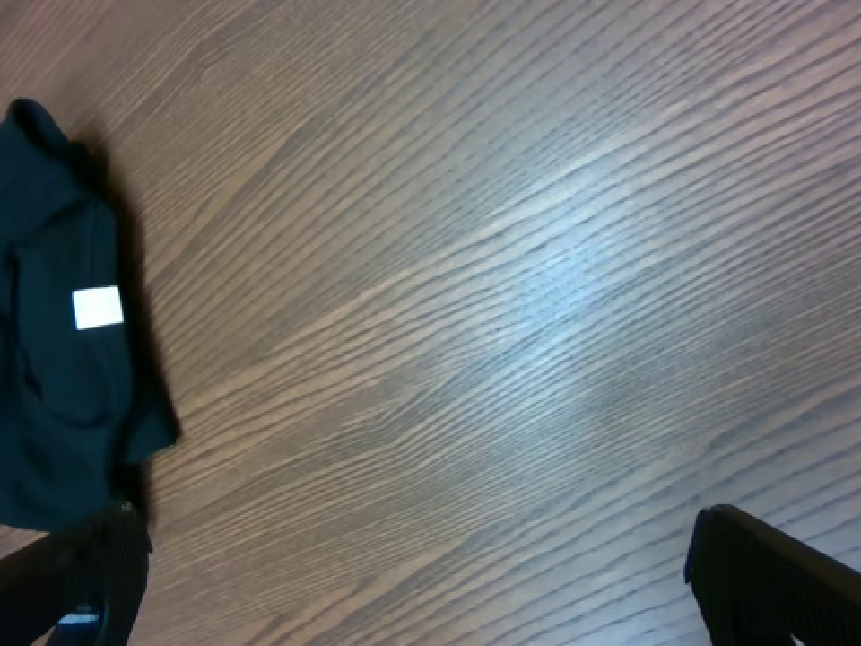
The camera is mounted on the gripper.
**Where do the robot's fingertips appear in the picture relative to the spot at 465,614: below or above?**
above

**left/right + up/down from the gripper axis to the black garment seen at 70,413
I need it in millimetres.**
258 millimetres to the left, 168 millimetres down

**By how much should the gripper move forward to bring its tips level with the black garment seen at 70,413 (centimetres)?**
28.6 centimetres

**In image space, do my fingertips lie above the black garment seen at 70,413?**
no

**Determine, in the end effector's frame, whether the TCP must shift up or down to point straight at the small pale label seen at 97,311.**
down

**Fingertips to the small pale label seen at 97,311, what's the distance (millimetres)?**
409 millimetres

